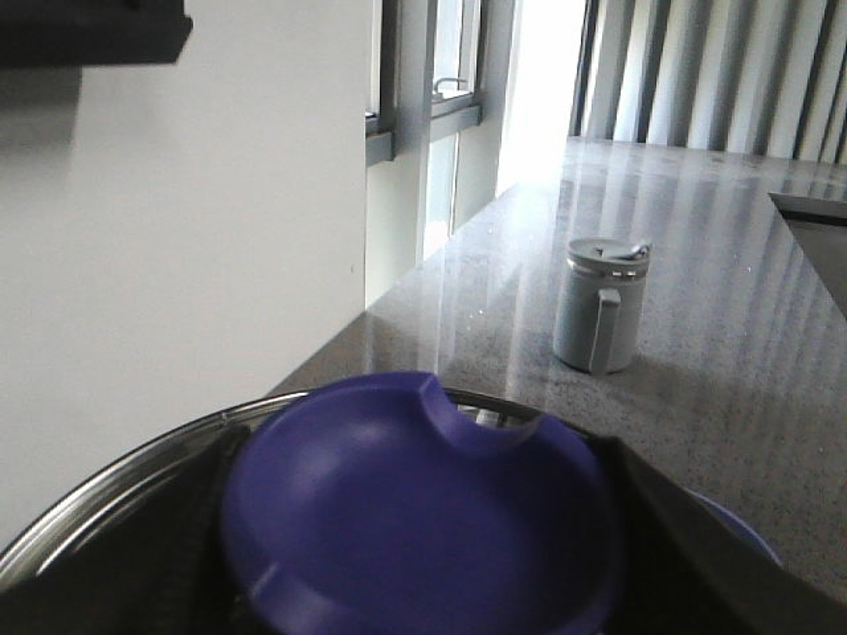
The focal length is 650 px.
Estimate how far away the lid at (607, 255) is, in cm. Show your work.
Actual span ≈ 8.1 cm
Endpoints: (567, 252), (649, 259)
Apparent span = √((649 − 567)² + (259 − 252)²) = 82 px
Distance = focal length × actual span / apparent span = 650 × 8.1 / 82 = 64.2 cm
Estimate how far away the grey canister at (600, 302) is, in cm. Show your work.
Actual span ≈ 14.4 cm
Endpoints: (589, 371), (610, 240)
Apparent span = √((610 − 589)² + (371 − 240)²) = 133 px
Distance = focal length × actual span / apparent span = 650 × 14.4 / 133 = 70.4 cm
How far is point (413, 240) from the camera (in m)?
1.66
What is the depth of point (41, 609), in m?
0.06
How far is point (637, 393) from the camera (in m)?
0.65
